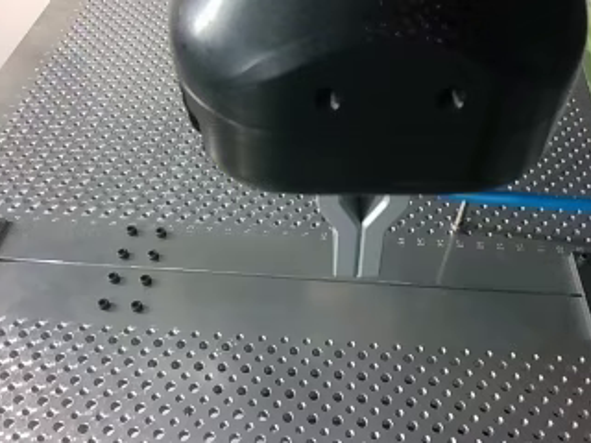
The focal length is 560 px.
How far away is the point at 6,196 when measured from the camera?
61.8cm

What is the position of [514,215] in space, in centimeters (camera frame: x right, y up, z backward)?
(23.4, 0.7, -59.5)

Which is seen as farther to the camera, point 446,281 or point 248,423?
point 446,281

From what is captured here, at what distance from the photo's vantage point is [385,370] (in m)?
0.48

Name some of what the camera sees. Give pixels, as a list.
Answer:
- cable (564,202)

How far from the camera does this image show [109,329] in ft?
1.67

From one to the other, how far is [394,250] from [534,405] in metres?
0.19

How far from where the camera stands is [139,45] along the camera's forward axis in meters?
0.82

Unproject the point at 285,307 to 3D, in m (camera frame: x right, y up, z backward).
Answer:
(-0.009, -0.080, -0.520)

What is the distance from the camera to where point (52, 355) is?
1.607ft

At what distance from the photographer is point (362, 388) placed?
46.5 centimetres

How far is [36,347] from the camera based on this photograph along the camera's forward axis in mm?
495

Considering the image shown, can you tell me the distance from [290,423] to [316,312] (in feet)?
0.35

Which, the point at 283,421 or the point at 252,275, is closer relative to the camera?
the point at 283,421

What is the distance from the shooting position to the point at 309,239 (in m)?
0.57

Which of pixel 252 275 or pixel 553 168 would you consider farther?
pixel 553 168

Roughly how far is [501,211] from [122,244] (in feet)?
1.31

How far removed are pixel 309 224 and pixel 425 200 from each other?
0.13 m
